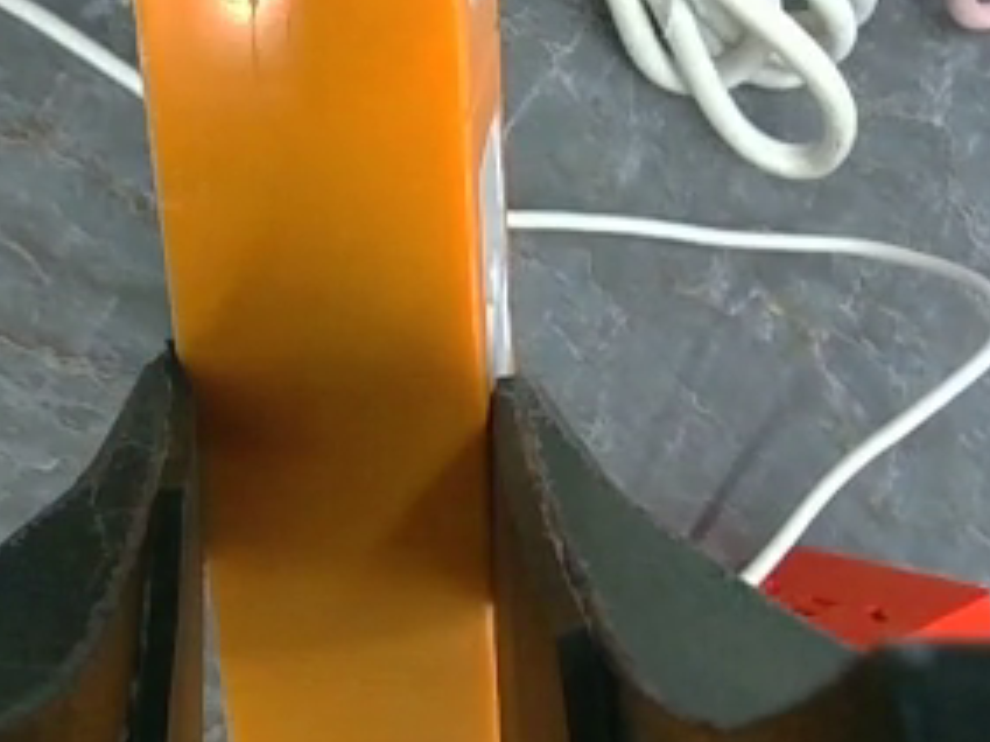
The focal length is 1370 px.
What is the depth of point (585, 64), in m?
0.307
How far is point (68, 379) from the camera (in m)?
0.250
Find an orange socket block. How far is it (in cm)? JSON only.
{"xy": [302, 71], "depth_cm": 12.7}
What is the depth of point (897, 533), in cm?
34.3
